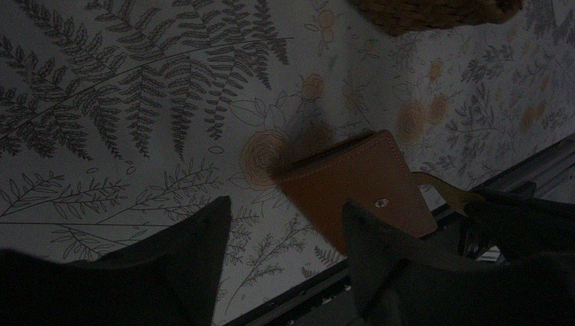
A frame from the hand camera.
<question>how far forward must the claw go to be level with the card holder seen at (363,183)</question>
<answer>2.5 cm from the fingertips.</answer>
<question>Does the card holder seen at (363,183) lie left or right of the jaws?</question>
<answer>Pretty sure it's right.</answer>
